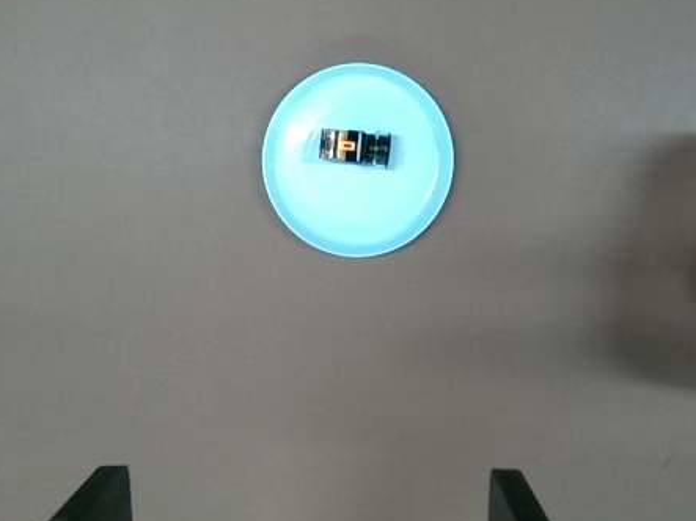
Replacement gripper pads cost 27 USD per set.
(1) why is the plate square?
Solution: It isn't square, the plate is round.
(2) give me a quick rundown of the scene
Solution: A light blue round plate sits on a plain grey-brown surface, with a small black and orange cylindrical item lying on it. Two dark gripper tips show at the bottom edge, and there's a dark shadow on the right.
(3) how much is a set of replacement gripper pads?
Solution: 27 USD
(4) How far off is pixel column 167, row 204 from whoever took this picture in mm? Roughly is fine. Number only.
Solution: 627
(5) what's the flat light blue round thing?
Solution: It looks like a plate or shallow dish.
